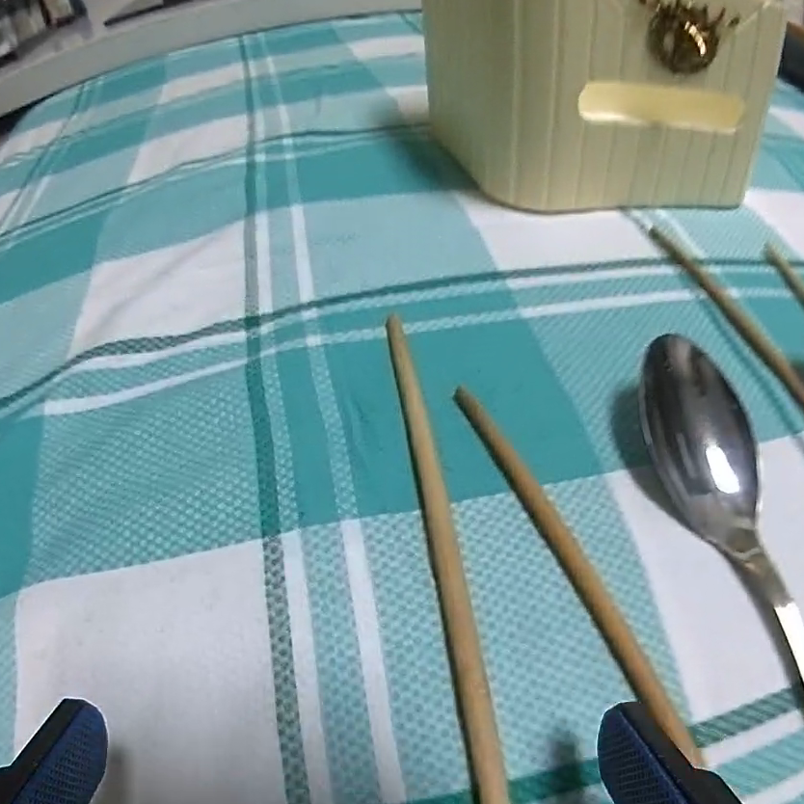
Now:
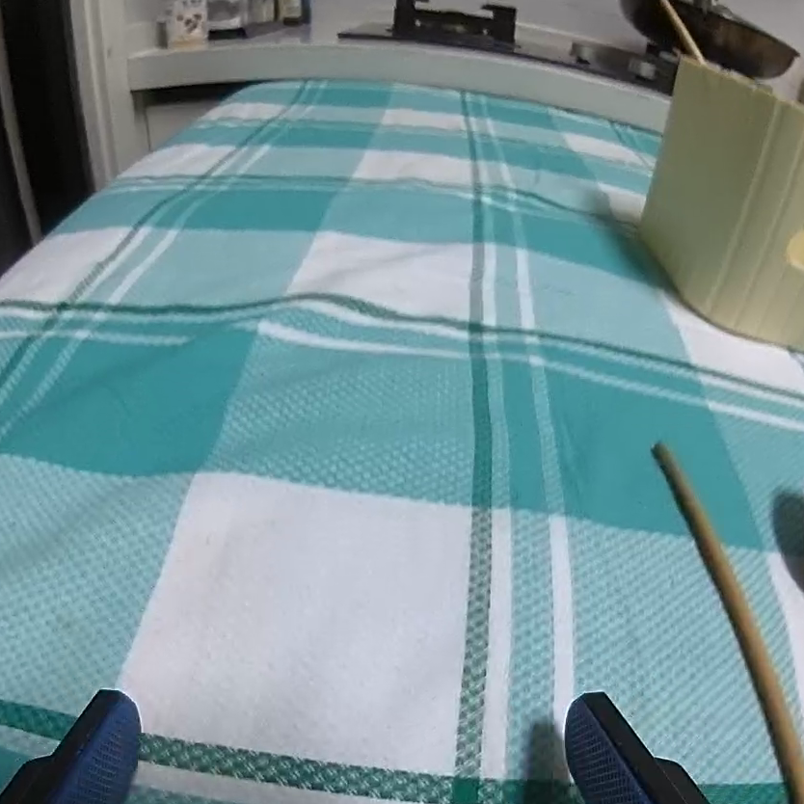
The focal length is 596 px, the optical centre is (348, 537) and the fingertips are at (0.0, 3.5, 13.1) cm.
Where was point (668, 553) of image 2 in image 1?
[484, 519]
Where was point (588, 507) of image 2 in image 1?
[384, 496]
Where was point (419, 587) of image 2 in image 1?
[223, 645]
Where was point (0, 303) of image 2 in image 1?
out of view
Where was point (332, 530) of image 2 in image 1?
[139, 610]
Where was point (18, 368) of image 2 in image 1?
out of view
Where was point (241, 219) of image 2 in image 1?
[25, 279]
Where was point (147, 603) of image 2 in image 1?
[14, 727]
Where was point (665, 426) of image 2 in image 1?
[470, 360]
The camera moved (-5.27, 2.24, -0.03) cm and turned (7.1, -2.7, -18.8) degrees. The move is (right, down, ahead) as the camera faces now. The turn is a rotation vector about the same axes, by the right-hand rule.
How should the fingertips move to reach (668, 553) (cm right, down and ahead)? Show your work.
Match in image 1: (484, 519)
Lens distortion: too large to triangulate
Estimated depth ≈ 15.4 cm
Right of the camera ≈ 9.2 cm
Down from the camera ≈ 0.5 cm
From the fingertips = (right, down, depth) − fingertips = (9.2, 0.5, 15.4) − (0.0, 3.5, 13.1) = (9.2, -3.0, 2.3) cm
Between the fingers? no
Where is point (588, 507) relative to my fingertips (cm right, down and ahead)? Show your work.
Match in image 1: (384, 496)
Lens distortion: too large to triangulate
Estimated depth ≈ 16.4 cm
Right of the camera ≈ 7.0 cm
Down from the camera ≈ -0.9 cm
From the fingertips = (right, down, depth) − fingertips = (7.0, -0.9, 16.4) − (0.0, 3.5, 13.1) = (7.0, -4.4, 3.3) cm
Between the fingers? no
